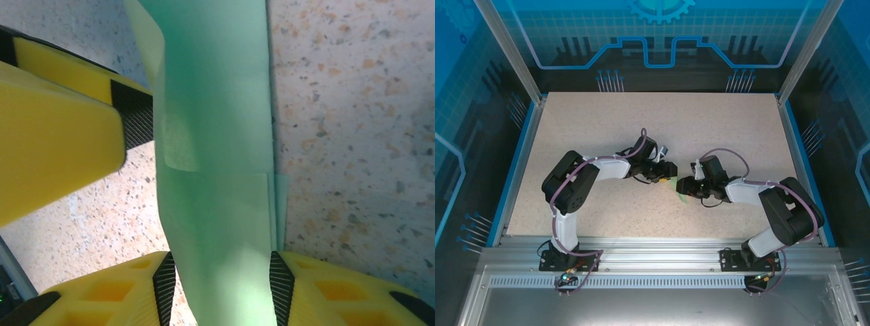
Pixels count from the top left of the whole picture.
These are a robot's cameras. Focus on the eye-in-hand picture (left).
Across and up/down, how far is the narrow layered strip at [217, 135] from where the TCP is pointing in cm? Count right and up as positive. -> -0.2, 3.5
Given the gripper's current pointing direction, how far ahead of the fingertips is the narrow layered strip at [217, 135] in cm? -> 3.5
